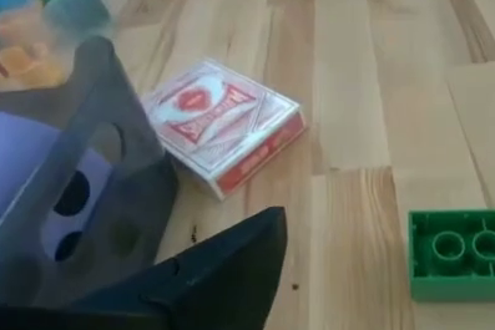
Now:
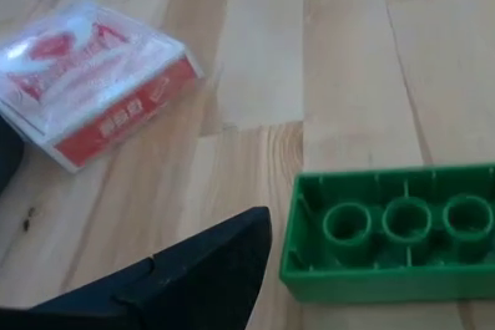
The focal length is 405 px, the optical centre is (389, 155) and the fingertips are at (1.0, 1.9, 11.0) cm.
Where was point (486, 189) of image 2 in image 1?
out of view
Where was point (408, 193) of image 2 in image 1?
[485, 226]
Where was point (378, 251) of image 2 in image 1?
[467, 264]
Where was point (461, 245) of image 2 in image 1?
out of view
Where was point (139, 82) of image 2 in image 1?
[268, 134]
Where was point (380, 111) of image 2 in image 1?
[449, 160]
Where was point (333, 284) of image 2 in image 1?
[440, 286]
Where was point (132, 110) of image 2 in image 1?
[262, 154]
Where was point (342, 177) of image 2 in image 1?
[441, 214]
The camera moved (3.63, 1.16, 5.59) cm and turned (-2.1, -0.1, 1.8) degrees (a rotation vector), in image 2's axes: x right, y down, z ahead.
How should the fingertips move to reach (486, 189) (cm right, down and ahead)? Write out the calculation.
Match in image 1: out of view, so can't triangulate
Estimated depth: about 11.6 cm
Right of the camera = (x - centre x) * depth / focal length = (486 - 389) * 11.6 / 405 = 2.8 cm
Down from the camera = (y - centre y) * depth / focal length = (189 - 155) * 11.6 / 405 = 1.0 cm
Offset = (right, down, depth) - fingertips = (2.8, 1.0, 11.6) - (1.0, 1.9, 11.0) = (1.8, -0.9, 0.6) cm
Between the fingers? maybe
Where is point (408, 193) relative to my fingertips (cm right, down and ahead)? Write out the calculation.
Match in image 1: (485, 226)
Lens distortion: small
Corrected for the turn = (485, 226) rotated by (2.1, 0.1, -1.8) degrees = (487, 208)
Disparity in x = 487 - 408 = 79 px
Pixels from centre = 487 - 389 = 98 px
Depth = (focal length * move right - pixels from centre * move ahead) / disparity = (405 * 3.63 - 98 * 5.59) / 79 = (1470.15 - 547.82) / 79 = 922.33 / 79 = 11.7 cm
Right of the camera = (x - centre x) * depth / focal length = (408 - 389) * 11.7 / 405 = 0.5 cm
Down from the camera = (y - centre y) * depth / focal length = (193 - 155) * 11.7 / 405 = 1.1 cm
Offset = (right, down, depth) - fingertips = (0.5, 1.1, 11.7) - (1.0, 1.9, 11.0) = (-0.5, -0.8, 0.7) cm
Between the fingers? maybe
